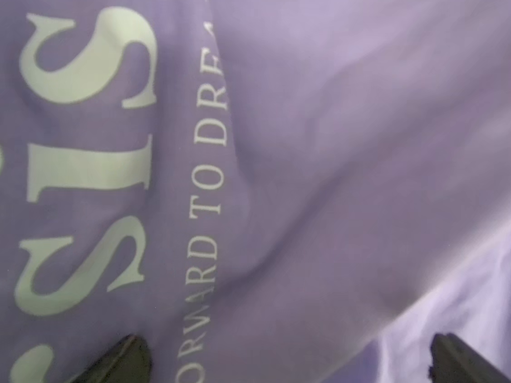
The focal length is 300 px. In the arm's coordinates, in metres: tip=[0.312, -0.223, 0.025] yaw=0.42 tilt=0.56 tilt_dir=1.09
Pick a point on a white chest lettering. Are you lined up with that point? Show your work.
White chest lettering: at (90, 170)
Going straight down, the gripper lands at: (267, 318)
Gap right in the image ≈ -0.051 m
Gap up in the image ≈ 0.053 m
Image right, in the arm's axes = (cos(yaw), sin(yaw)) = (cos(0.42), sin(0.42)) = (0.913, 0.408)
Image up, in the arm's axes = (-sin(yaw), cos(yaw)) = (-0.408, 0.913)
Move = gap right * image right + gap up * image up = -0.051 * (0.913, 0.408) + 0.053 * (-0.408, 0.913) = (-0.068, 0.028) m
Goal = tip + move = (0.312, -0.223) + (-0.068, 0.028) = (0.244, -0.195) m
Distance to move = sqrt((-0.068)^2 + 0.028^2) = 0.074 m
Lined up (within 0.02 m)? 0.074 >= 0.02, so no
